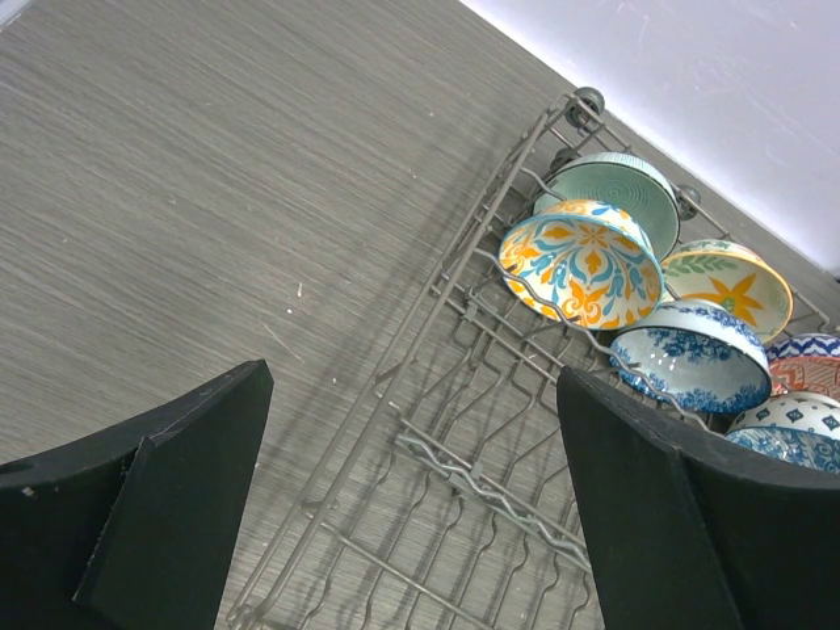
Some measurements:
(1) What is the projected distance from the fingertips to the blue floral bowl at 696,351 along the approach direction? Tell me briefly.
Solution: 0.173m ahead.
(2) If I wanted my jaws lined up with the blue floral bowl at 696,351, how far would I slide sideways? Tell me briefly.
Solution: About 0.237m right.
